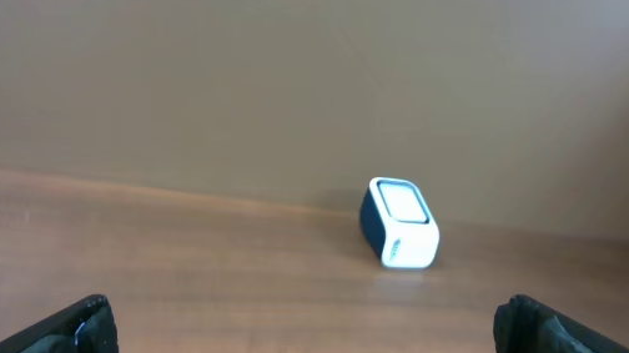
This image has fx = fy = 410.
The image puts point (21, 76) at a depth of 513 millimetres.
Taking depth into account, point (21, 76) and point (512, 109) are 729 millimetres apart.
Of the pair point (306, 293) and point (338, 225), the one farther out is point (338, 225).
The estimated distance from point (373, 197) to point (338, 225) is 84 millimetres.
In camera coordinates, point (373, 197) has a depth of 598 millimetres.
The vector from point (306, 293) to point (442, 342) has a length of 165 millimetres.
